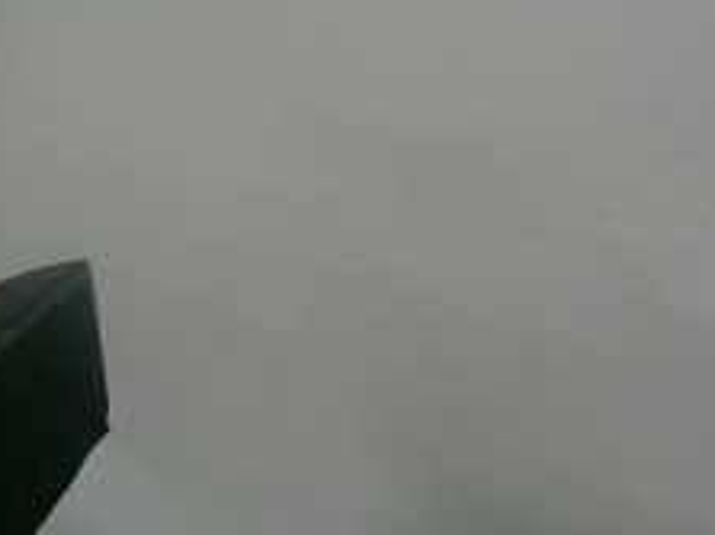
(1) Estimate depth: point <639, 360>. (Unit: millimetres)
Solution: 160 millimetres, roughly.
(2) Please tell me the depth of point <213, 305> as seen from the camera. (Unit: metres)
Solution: Looks like 0.176 metres.
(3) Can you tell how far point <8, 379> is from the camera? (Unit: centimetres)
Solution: Roughly 7.1 centimetres.
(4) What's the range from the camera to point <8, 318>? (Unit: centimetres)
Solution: It's 7.4 centimetres away.
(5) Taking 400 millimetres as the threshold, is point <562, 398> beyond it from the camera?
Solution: Nope
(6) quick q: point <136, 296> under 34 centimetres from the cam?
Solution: Yep
